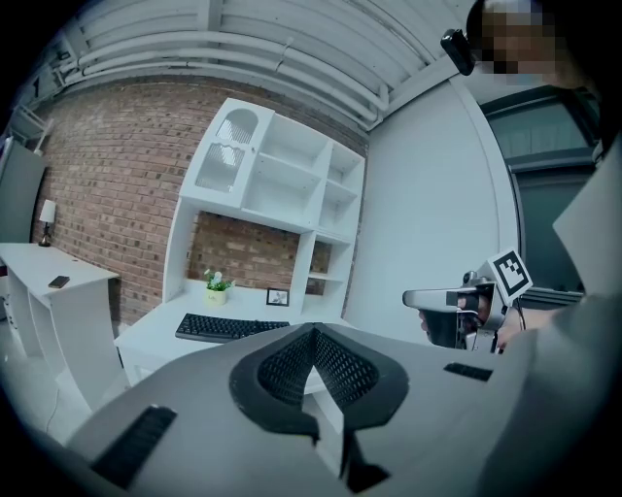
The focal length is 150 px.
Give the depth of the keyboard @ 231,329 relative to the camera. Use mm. About 460 mm.
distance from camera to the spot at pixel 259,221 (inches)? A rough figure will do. About 34 in.
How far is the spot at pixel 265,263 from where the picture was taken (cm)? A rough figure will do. About 100 cm.
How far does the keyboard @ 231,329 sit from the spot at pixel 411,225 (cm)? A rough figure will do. About 121 cm.
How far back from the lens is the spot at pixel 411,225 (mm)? About 928 mm.
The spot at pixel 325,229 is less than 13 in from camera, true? No.
